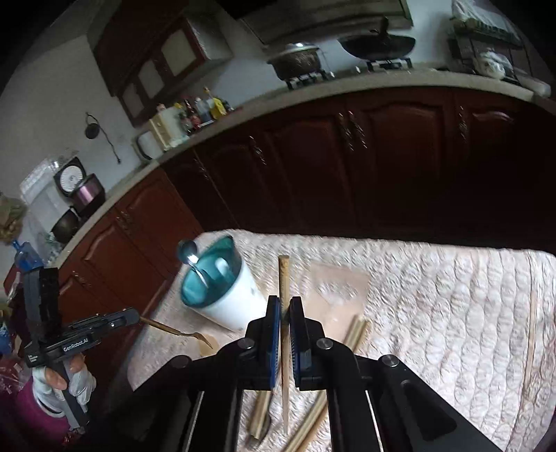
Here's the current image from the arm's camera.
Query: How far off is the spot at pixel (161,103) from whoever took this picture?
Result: 1203 mm
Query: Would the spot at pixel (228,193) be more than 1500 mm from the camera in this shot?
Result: nope
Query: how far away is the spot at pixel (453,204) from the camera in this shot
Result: 640 mm
